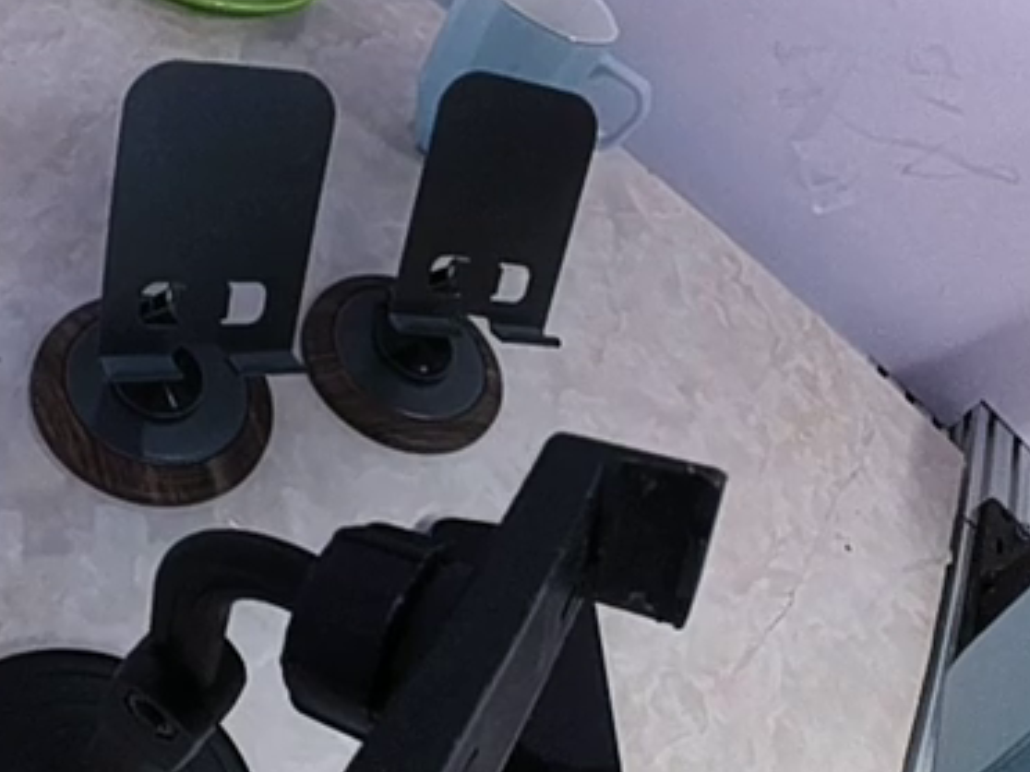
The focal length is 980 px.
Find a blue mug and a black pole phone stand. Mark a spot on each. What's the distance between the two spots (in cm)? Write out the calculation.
Blue mug: at (524, 20), depth ~ 45.0 cm
Black pole phone stand: at (400, 361), depth ~ 41.8 cm
Difference across the image ~ 17.4 cm
Depth difference = 45.0 - 41.8 = 3.2 cm
Straight-line distance = sqrt(difference across the image**2 + depth difference**2) = sqrt(17.4**2 + 3.2**2) = 17.7 cm
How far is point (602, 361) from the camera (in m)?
0.493
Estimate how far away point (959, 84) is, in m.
0.572
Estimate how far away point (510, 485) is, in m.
0.414
